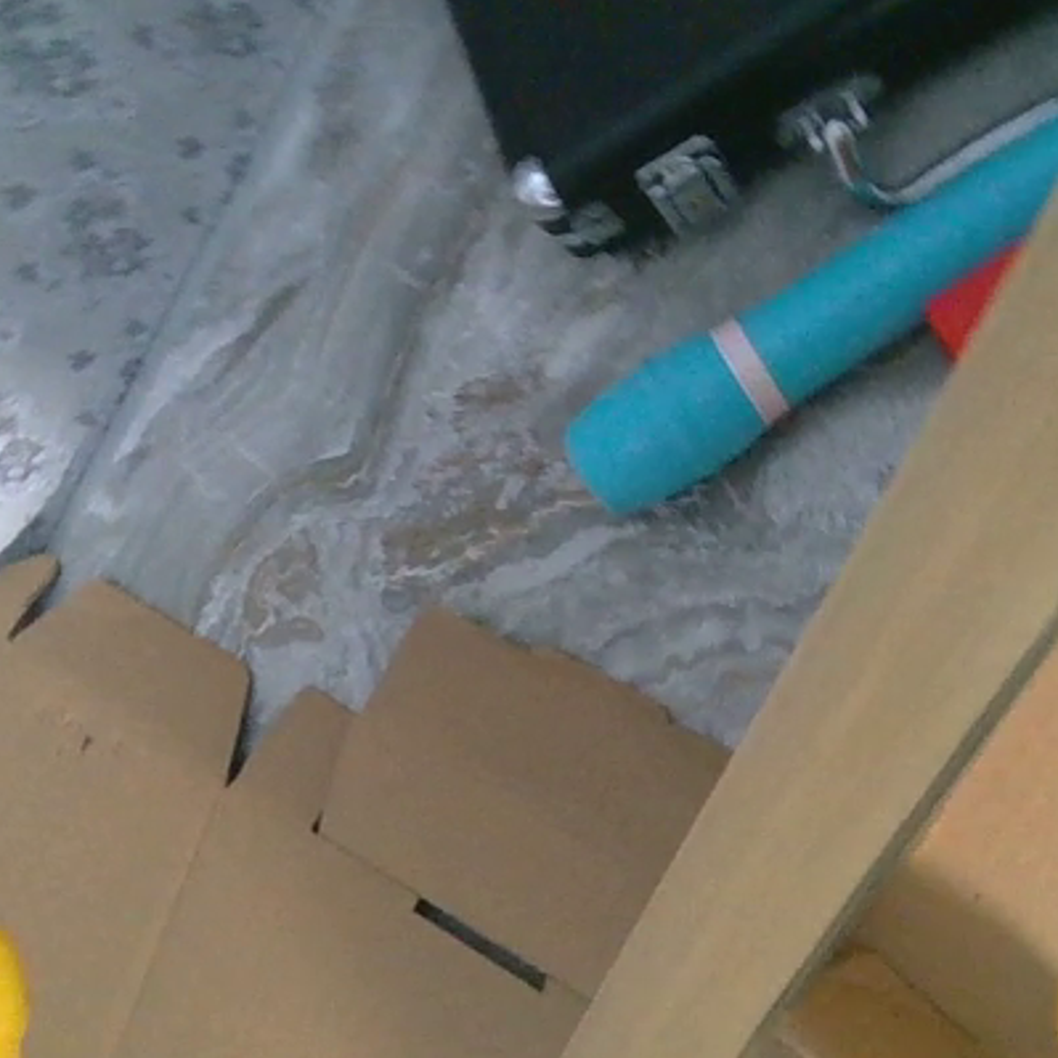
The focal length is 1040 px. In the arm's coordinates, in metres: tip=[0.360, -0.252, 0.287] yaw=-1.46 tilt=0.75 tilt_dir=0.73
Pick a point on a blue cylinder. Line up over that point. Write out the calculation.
Blue cylinder: pixel (685, 414)
Spot straight below the gripper: (943, 809)
Offset right in the image ≈ -0.066 m
Offset up in the image ≈ 0.125 m
Image right, in the arm's axes = (cos(yaw), sin(yaw)) = (cos(-1.46), sin(-1.46)) = (0.111, -0.994)
Image up, in the arm's axes = (-sin(yaw), cos(yaw)) = (0.994, 0.111)
Move = offset right × image right + offset up × image up = -0.066 × (0.111, -0.994) + 0.125 × (0.994, 0.111) = (0.117, 0.079) m
Target = tip + move = (0.360, -0.252) + (0.117, 0.079) = (0.477, -0.173) m
Distance to move = √(0.117² + 0.079²) = 0.141 m
Lined up before the move (within 0.02 m)? 0.141 ≥ 0.02, so no
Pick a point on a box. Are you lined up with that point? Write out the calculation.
Box: pixel (314, 969)
Spot straight below the gripper: (943, 809)
Offset right in the image ≈ -0.232 m
Offset up in the image ≈ -0.067 m
Image right, in the arm's axes = (cos(yaw), sin(yaw)) = (cos(-1.46), sin(-1.46)) = (0.111, -0.994)
Image up, in the arm's axes = (-sin(yaw), cos(yaw)) = (0.994, 0.111)
Move = offset right × image right + offset up × image up = -0.232 × (0.111, -0.994) + (-0.067) × (0.994, 0.111) = (-0.092, 0.223) m
Target = tip + move = (0.360, -0.252) + (-0.092, 0.223) = (0.268, -0.029) m
Distance to move = √((-0.092)² + 0.223²) = 0.241 m
Lined up (within 0.02 m)? 0.241 ≥ 0.02, so no
